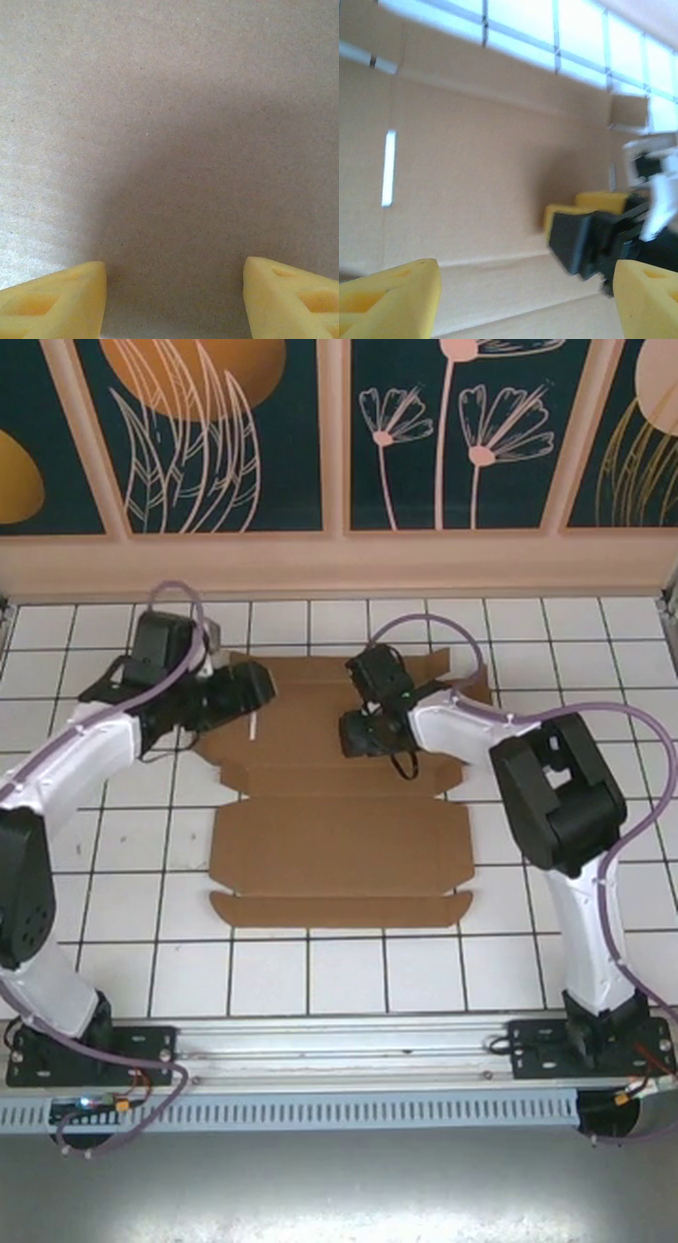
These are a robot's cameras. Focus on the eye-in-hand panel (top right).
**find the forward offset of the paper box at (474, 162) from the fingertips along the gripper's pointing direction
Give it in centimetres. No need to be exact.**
Roughly 17 cm.

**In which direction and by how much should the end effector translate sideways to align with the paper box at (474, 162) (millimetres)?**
47 mm to the left.

